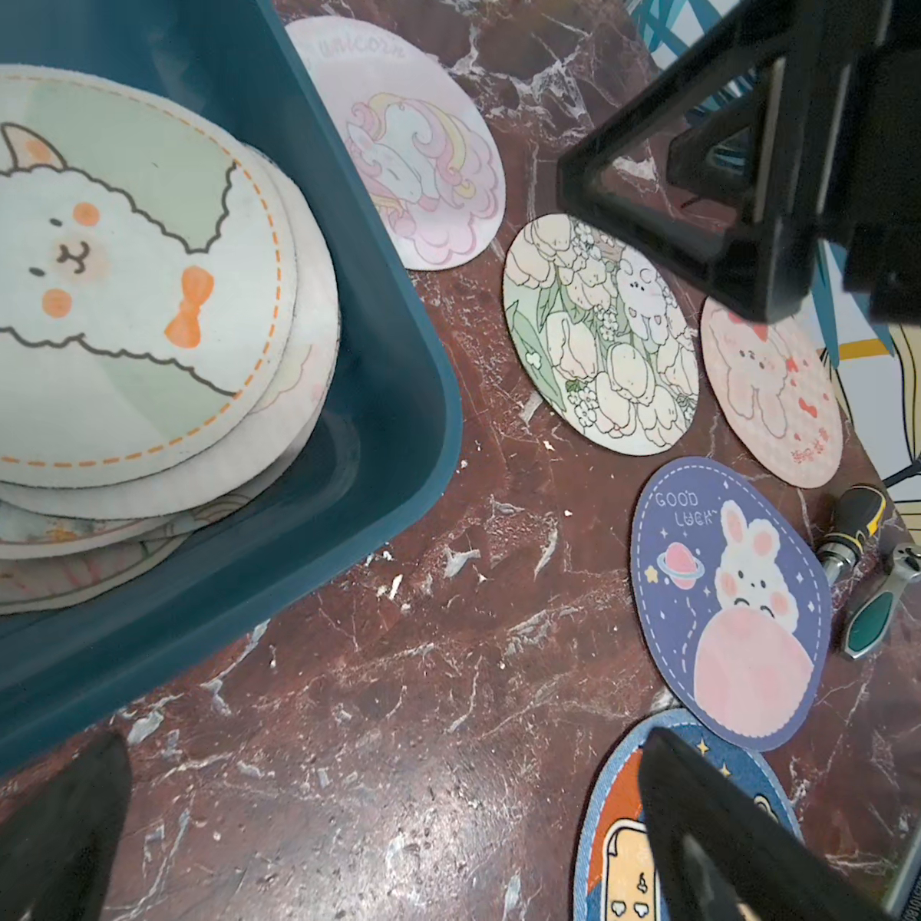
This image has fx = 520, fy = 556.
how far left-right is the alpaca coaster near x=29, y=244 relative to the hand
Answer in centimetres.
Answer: 13.7 left
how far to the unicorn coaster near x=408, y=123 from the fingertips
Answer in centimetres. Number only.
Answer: 36.5
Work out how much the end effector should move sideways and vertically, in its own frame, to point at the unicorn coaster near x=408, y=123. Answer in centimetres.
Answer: 1.7 right and 11.9 up
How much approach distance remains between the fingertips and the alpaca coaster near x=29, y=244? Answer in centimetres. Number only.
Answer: 15.0
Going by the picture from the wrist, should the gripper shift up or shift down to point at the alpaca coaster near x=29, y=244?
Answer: up
